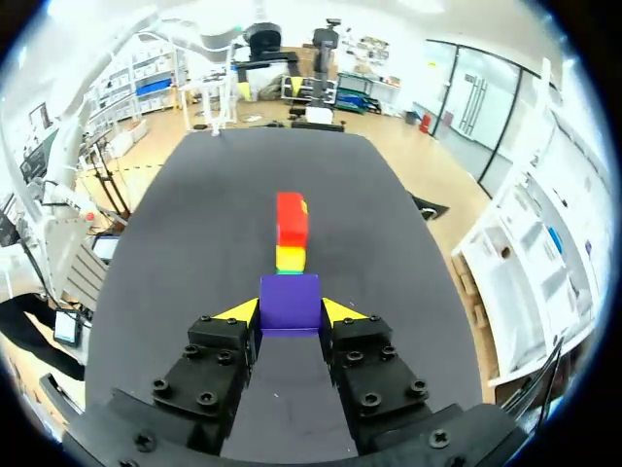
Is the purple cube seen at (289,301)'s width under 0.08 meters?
Yes.
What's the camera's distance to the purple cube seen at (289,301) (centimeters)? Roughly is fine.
11 centimeters.
